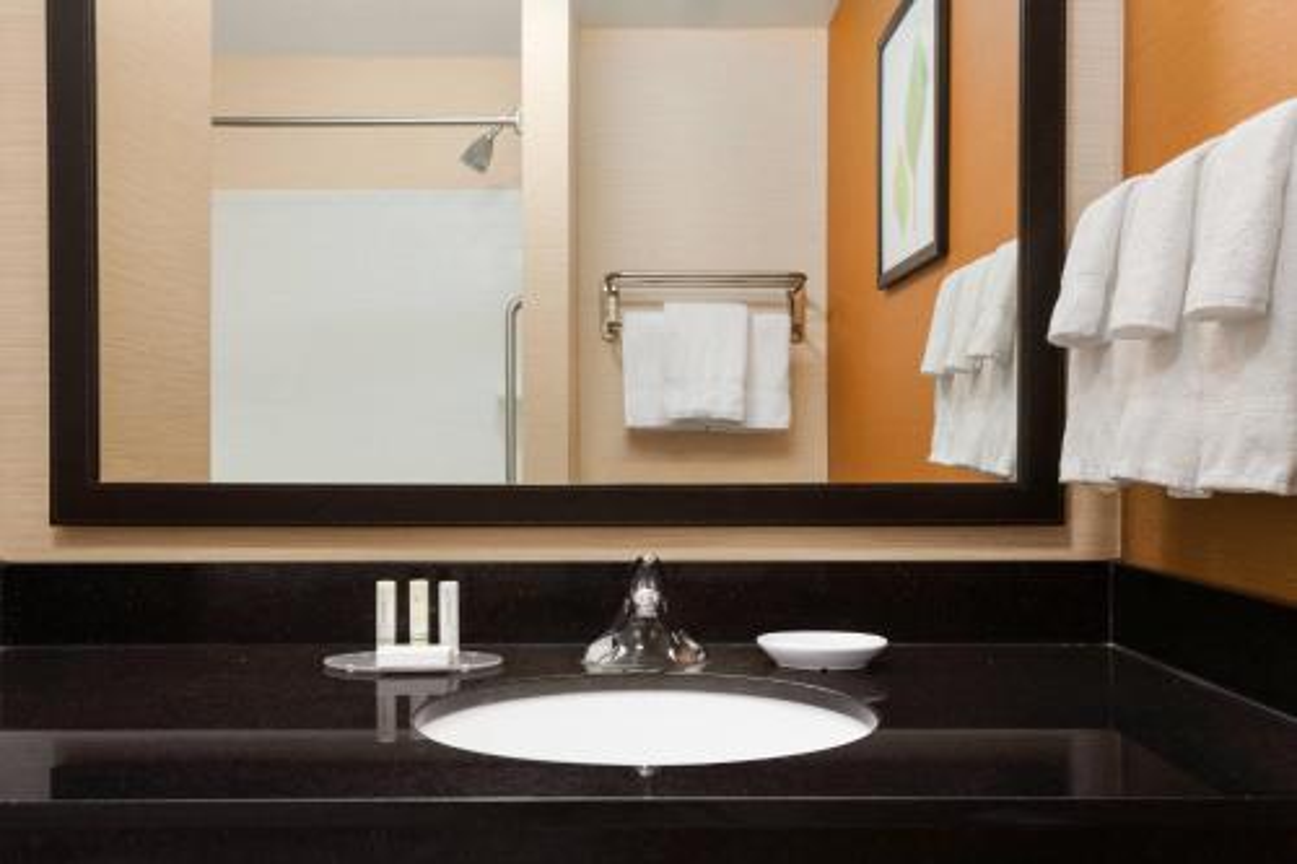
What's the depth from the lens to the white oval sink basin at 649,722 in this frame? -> ~173.5 centimeters
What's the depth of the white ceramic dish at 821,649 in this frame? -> ~175.9 centimeters
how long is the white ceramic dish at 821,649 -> ~12.0 centimeters
